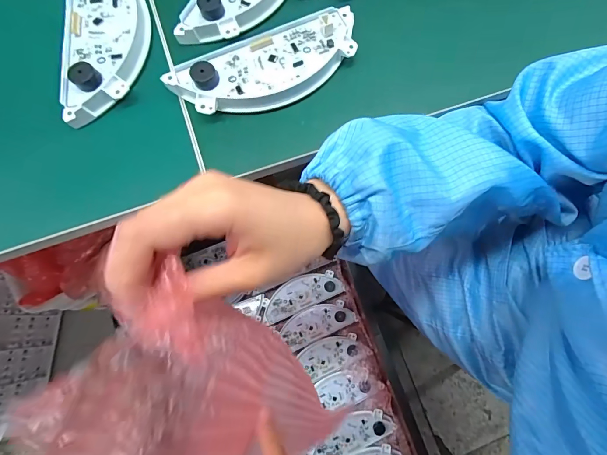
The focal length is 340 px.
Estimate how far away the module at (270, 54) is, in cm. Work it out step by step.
Endpoints: (164, 85), (353, 15)
Actual size ≈ 18.1 cm
Size in pixels = √((353 − 164)² + (85 − 15)²) = 202 px
Distance from the camera = focal length × actual size / size in pixels = 340 × 18.1 / 202 = 30.5 cm
